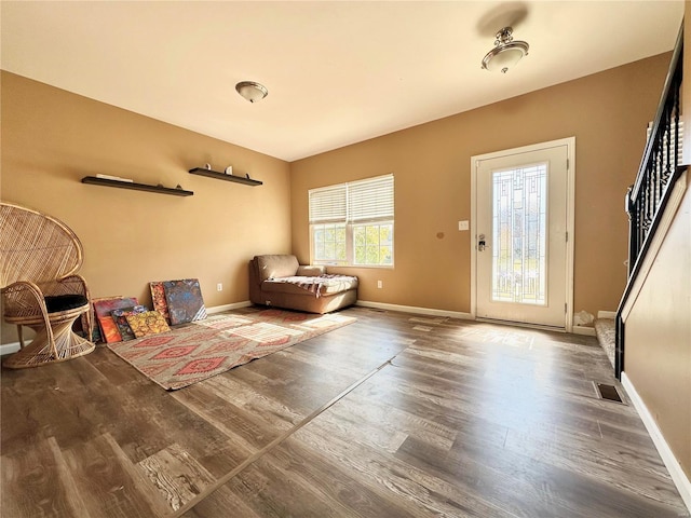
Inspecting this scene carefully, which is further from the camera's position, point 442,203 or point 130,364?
point 442,203

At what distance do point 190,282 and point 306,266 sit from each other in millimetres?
1881

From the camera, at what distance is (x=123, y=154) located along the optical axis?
3.26 meters

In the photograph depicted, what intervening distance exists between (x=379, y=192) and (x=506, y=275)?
2.07 metres

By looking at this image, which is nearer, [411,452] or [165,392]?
[411,452]

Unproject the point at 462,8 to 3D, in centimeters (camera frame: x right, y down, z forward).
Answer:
(82, -175, 194)

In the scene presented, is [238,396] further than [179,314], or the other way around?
[179,314]

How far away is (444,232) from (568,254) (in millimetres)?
1308

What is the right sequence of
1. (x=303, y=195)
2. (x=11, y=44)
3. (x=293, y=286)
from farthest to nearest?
(x=303, y=195) → (x=293, y=286) → (x=11, y=44)

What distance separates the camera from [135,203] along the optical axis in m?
3.35

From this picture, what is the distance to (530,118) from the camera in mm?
3047

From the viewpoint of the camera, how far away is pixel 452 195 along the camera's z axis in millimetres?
3572

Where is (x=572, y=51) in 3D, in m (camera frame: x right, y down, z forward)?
(1.96, -1.79, 2.39)

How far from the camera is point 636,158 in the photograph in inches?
101

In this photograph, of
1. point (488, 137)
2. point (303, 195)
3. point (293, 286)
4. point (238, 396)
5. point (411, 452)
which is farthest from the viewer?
point (303, 195)

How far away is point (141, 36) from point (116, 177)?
1608 mm

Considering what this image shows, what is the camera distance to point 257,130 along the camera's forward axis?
3857mm

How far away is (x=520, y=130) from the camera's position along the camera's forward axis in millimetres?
3102

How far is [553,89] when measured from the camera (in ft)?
9.56

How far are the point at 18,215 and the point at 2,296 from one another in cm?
73

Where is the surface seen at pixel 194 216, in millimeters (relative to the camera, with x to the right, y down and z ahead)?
(-2115, -599, 3904)

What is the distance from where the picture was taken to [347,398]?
1706 mm

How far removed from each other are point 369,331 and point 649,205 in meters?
2.39
